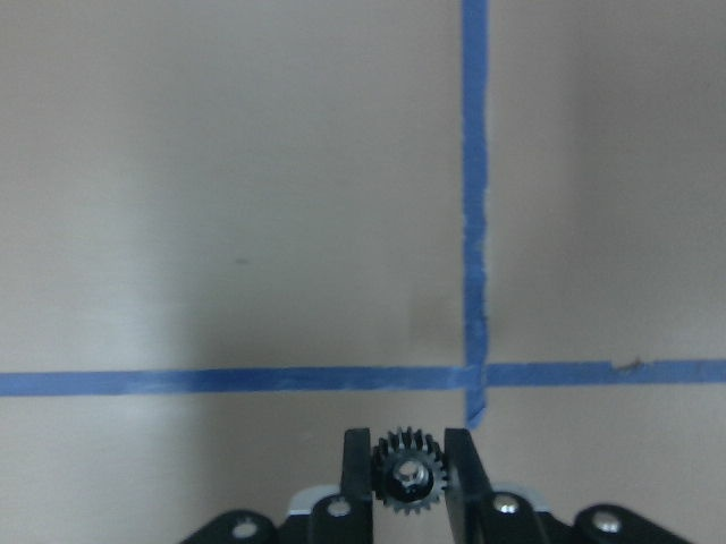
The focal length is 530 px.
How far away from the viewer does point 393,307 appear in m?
0.211

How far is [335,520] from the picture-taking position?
0.359 ft

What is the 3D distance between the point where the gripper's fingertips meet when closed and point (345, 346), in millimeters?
63

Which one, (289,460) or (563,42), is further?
(289,460)

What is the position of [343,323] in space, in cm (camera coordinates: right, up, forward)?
(-0.9, -2.0, 21.2)

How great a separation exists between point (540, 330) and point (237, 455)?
0.135 meters

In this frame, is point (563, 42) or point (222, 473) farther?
point (222, 473)

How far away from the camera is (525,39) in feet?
0.649

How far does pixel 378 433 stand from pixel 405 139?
0.391 feet

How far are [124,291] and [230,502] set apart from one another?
0.324ft

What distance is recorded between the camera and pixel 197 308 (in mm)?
212

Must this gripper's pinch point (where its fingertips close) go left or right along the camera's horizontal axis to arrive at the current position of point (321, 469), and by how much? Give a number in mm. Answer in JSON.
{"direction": "left", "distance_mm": 31}

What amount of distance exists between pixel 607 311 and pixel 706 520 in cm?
10.1

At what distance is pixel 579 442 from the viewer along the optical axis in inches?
8.52

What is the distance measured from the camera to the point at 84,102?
0.668 feet

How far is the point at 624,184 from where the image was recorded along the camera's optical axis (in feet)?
0.670

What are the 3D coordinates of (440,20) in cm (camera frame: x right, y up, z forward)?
(2.8, 9.5, 19.8)

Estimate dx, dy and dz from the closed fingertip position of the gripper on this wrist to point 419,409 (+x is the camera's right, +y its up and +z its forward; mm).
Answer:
(9, 2, 56)

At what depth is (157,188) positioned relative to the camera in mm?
207

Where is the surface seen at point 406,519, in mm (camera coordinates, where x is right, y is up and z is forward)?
(8, -51, 109)

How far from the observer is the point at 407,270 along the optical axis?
0.686 feet

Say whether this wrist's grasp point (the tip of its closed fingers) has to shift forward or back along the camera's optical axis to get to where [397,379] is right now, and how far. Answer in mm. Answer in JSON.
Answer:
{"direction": "forward", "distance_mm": 54}

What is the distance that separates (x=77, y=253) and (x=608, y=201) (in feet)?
0.693

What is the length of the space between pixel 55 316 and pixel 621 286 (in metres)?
0.228
